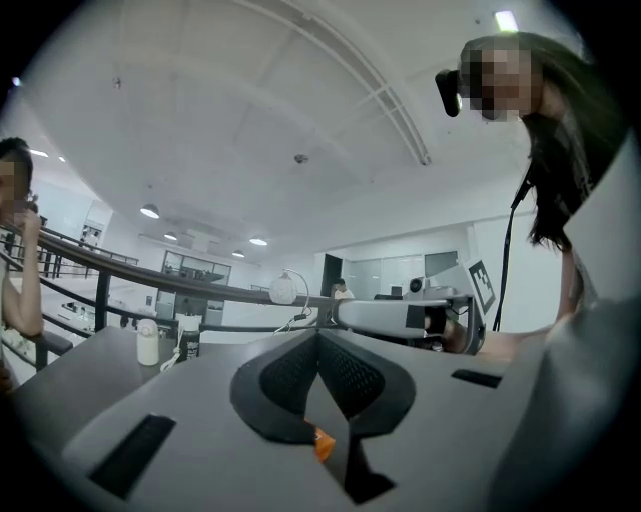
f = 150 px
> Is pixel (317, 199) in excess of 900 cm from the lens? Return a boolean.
false
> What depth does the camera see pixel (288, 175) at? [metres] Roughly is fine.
3.16 m
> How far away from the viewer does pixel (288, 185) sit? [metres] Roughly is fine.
3.46 m
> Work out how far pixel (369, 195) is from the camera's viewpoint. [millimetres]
3058 mm
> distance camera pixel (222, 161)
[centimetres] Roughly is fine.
270 cm
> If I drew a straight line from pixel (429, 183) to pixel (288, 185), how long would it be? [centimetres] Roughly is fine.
301 cm
